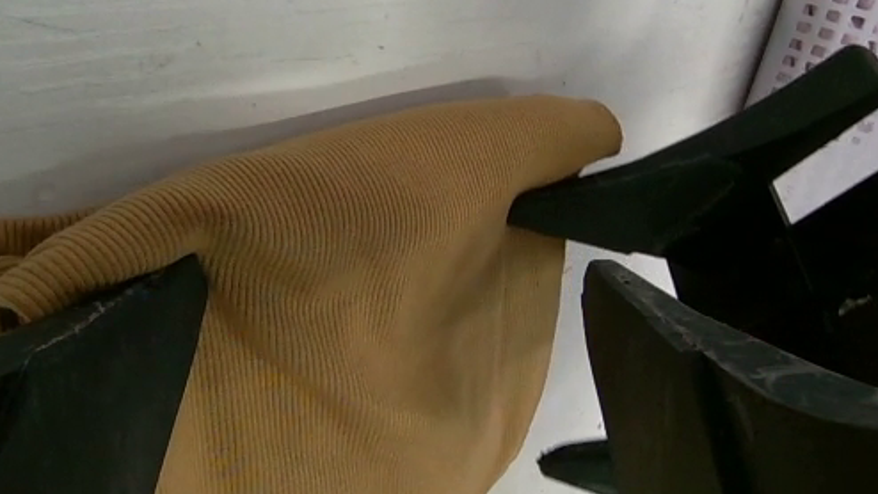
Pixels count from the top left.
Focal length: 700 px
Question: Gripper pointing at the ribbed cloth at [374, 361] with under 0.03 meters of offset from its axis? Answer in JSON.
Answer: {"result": false}

